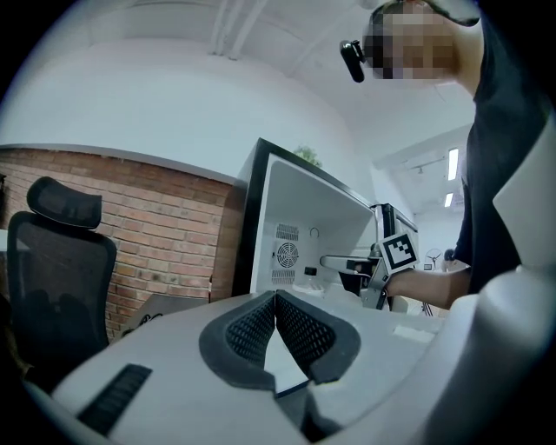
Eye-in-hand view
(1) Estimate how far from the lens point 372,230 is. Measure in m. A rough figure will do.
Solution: 0.36 m
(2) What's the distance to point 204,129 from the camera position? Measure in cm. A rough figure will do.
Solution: 60 cm
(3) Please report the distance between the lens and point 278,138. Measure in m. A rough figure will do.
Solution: 0.85 m
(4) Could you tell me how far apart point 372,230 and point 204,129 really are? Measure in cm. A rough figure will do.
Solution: 95 cm
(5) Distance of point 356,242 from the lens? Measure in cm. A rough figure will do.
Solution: 40 cm
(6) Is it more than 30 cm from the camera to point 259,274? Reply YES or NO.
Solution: YES
